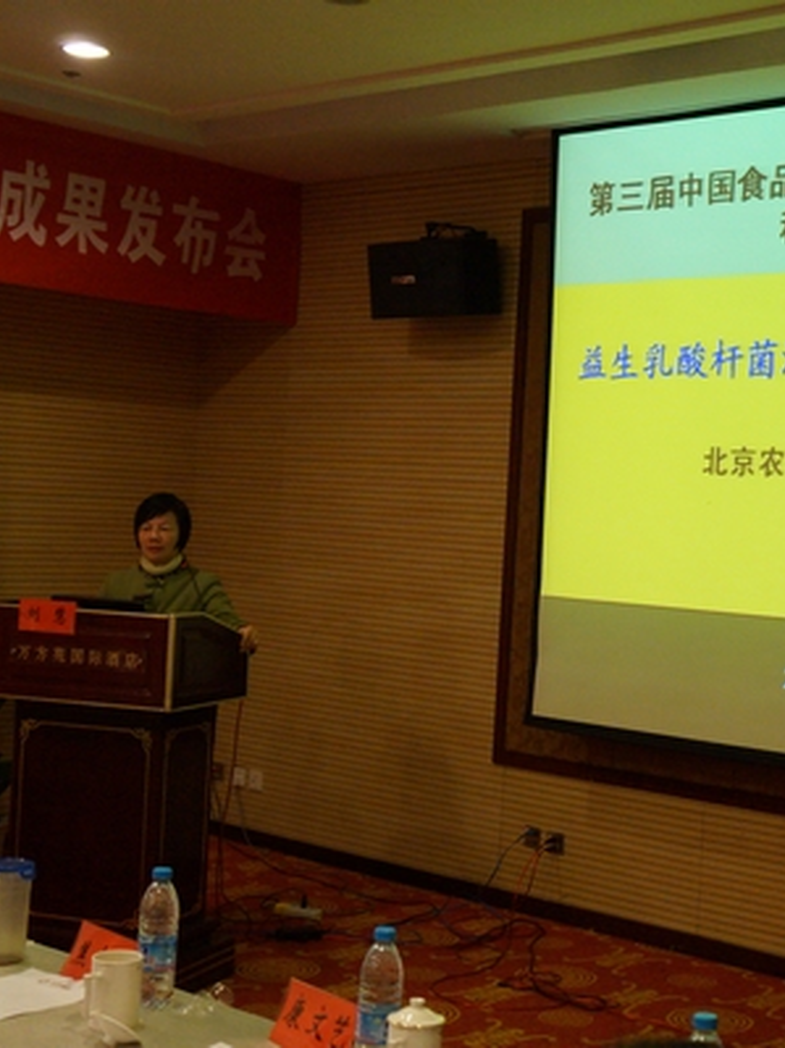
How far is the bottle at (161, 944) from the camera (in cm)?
286.9
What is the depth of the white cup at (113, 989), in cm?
273.8
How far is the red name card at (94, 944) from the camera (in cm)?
295.7
